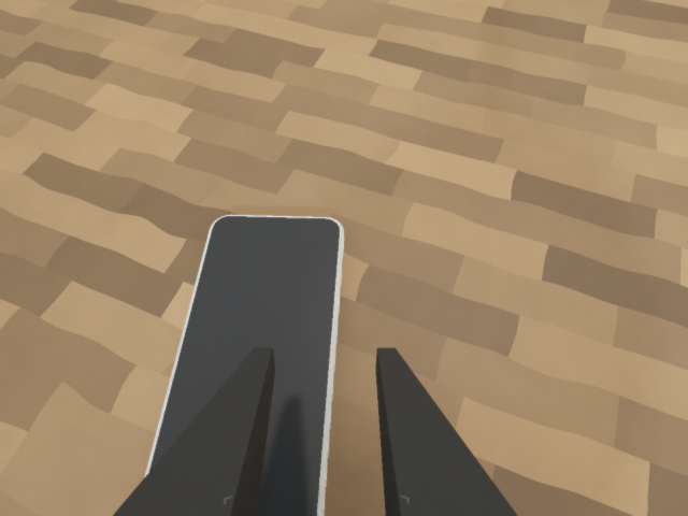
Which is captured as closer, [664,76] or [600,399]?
[600,399]

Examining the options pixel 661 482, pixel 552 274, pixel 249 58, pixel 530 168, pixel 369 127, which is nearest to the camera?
pixel 661 482

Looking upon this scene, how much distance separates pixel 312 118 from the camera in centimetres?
27.3

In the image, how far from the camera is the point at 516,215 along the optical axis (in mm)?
230

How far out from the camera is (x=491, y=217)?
0.753 ft

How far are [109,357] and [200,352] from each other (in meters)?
0.047

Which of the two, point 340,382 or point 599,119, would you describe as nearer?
point 340,382

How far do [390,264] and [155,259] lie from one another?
12.3cm

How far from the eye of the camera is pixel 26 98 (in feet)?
0.969

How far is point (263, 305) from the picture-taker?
0.657 feet

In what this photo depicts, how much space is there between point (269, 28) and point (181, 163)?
14.0cm

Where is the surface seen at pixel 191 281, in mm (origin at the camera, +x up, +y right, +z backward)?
(-12, -77, -218)

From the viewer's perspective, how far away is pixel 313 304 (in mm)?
200

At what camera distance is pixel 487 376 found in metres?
0.188

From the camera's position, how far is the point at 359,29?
0.318 meters

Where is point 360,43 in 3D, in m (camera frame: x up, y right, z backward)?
(0.155, 0.012, -0.310)

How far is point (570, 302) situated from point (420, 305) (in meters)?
0.070
